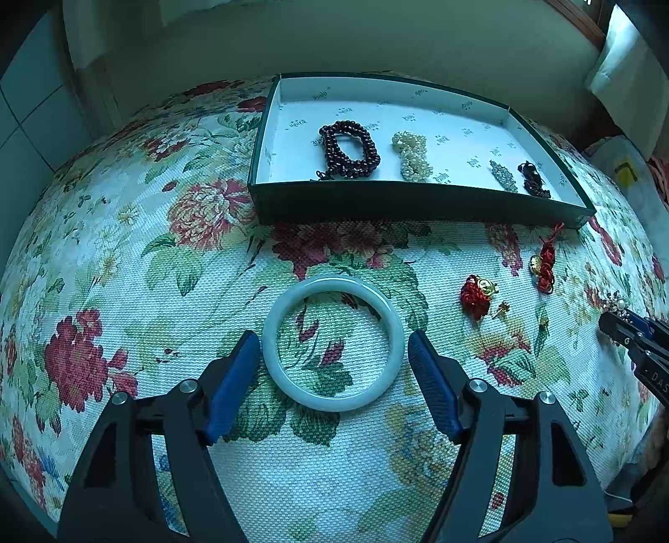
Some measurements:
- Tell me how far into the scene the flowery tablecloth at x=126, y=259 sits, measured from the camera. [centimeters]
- 14.3 centimeters or so.
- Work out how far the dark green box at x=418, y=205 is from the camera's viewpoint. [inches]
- 6.1 inches, roughly.
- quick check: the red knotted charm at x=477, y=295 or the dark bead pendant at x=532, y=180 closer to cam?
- The red knotted charm is nearer the lens.
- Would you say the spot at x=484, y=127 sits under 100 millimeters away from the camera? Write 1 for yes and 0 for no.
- 0
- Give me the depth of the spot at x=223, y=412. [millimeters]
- Estimated at 72 millimeters.
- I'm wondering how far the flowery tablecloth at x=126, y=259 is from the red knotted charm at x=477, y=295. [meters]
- The distance is about 0.235 meters.
